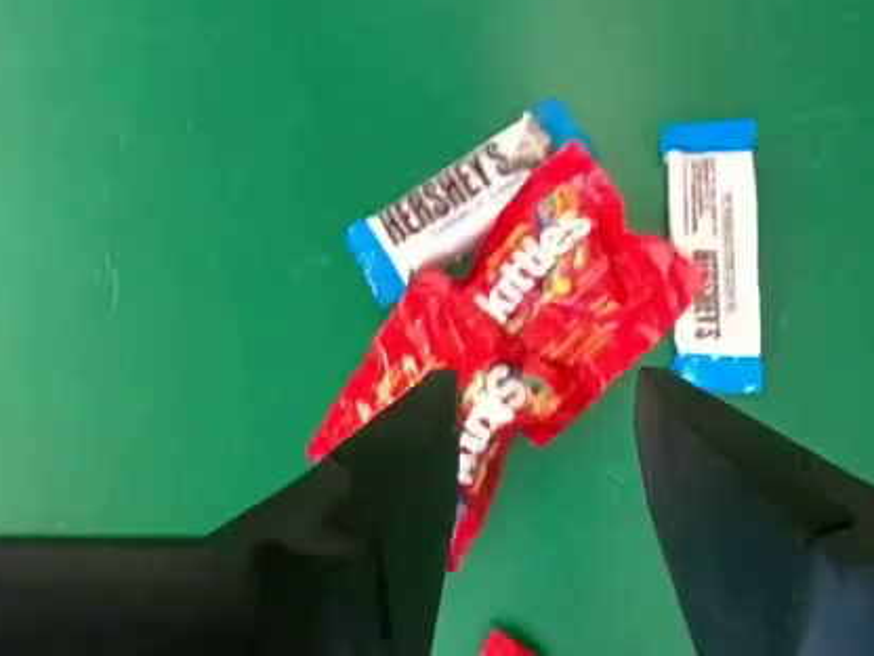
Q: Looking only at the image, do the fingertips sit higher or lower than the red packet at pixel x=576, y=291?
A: Lower.
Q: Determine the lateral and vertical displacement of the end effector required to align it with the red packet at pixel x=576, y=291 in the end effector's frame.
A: Right: 18 mm; down: 27 mm.
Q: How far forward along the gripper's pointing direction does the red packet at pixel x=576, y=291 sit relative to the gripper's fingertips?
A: 123 mm.
